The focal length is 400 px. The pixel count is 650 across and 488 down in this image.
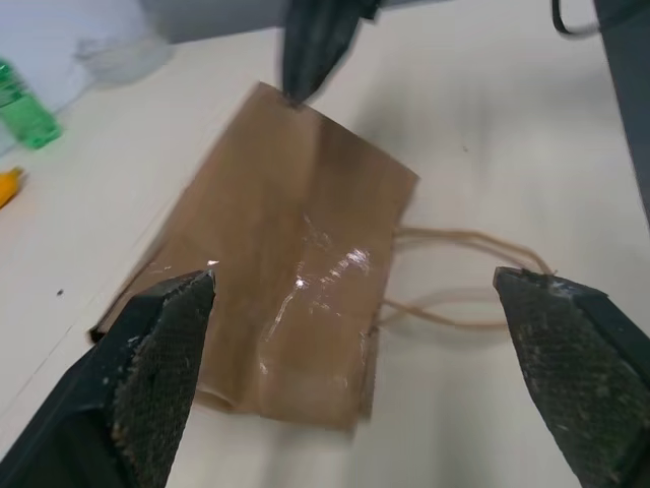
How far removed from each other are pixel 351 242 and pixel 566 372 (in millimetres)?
180

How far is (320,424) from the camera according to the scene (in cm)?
20.0

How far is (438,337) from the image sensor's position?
220 millimetres

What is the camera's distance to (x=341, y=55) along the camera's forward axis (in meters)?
0.178

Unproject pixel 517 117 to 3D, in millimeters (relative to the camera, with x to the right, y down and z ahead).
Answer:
(163, -111, 334)

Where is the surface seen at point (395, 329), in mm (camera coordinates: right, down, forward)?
(41, 46, 229)

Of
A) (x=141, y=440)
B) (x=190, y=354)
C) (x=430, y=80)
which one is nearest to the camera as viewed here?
(x=141, y=440)

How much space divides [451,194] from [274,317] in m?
0.162

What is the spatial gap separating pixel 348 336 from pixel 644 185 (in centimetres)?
21.5

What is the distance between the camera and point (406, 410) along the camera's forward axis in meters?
0.198

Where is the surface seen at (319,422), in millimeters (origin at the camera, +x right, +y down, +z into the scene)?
(-2, 86, 199)

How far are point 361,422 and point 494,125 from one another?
0.264 m

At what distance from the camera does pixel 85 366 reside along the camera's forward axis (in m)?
0.062

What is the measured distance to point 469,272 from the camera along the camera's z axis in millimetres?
243

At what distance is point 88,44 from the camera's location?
0.715 meters

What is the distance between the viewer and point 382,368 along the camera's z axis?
0.216m

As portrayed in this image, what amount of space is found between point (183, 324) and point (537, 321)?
0.072 m

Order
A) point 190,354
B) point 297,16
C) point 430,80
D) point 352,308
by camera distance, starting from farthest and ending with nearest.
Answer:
point 430,80, point 352,308, point 297,16, point 190,354

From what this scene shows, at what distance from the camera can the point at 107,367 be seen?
0.061 metres

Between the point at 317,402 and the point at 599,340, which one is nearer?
the point at 599,340

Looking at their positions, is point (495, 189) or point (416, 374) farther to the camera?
point (495, 189)

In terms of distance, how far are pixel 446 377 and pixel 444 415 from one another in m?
0.019

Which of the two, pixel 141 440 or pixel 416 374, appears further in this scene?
pixel 416 374
